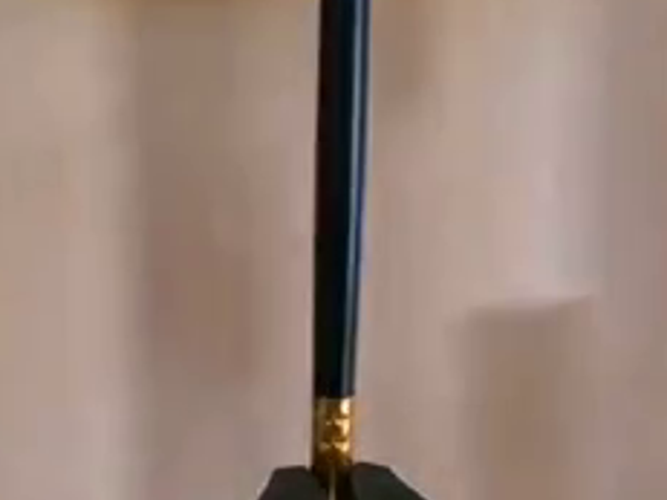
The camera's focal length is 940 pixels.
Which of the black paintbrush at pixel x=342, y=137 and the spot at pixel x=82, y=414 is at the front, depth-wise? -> The black paintbrush at pixel x=342, y=137
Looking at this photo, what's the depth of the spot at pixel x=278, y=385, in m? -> Approximately 0.269 m
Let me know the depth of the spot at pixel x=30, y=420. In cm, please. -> Approximately 26.0 cm
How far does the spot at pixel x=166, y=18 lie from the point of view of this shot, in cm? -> Approximately 26.3 cm
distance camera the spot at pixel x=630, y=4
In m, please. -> Approximately 0.279 m
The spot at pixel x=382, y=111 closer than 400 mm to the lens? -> Yep
